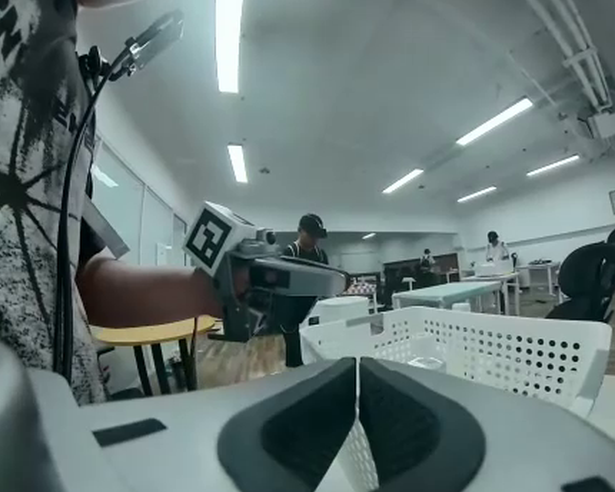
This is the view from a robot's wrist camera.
[request] Is pixel (295, 136) less than 2 metres out from the lens? True or false?
[reply] false
[request] Compute the depth of pixel (262, 106) in camera coordinates. Report lengths in metres. Roughly is fine.
[reply] 3.2 metres
[request] What's the depth of pixel (253, 128) in this frame? Report lengths in metres. Roughly is fine.
[reply] 3.7 metres
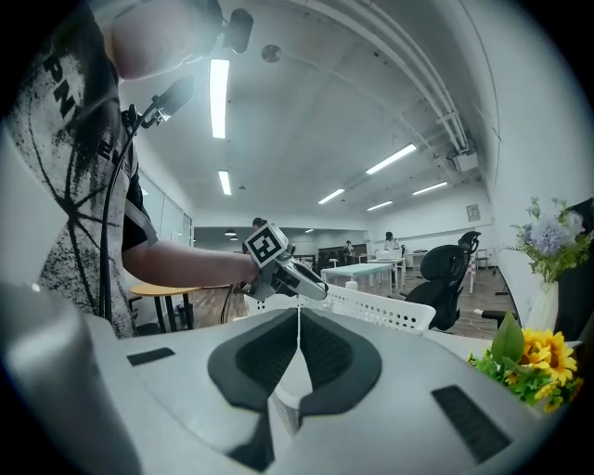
[request] Is pixel (200, 142) less than 1.8 metres out from the lens? True or false?
[reply] false
[request] Compute the depth of pixel (402, 213) in camera coordinates. Report lengths in metres. Roughly is fine.
[reply] 5.0 metres
[request] What's the depth of pixel (359, 298) in this frame? Report lengths in metres. Roughly is fine.
[reply] 0.3 metres
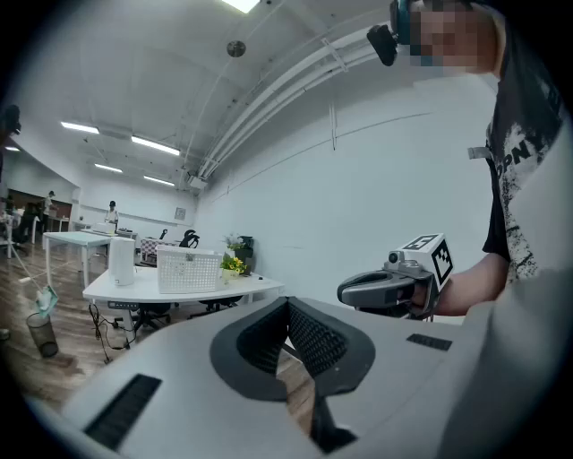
[request] Is pixel (311, 156) less than 2 metres out from the lens? True or false?
[reply] true
[request] Compute the depth of pixel (284, 217) in camera coordinates. Report lengths in metres. Roughly is fine.
[reply] 1.5 metres
[request] What's the depth of pixel (282, 203) in this frame? Report lengths in metres. Roughly is fine.
[reply] 1.5 metres
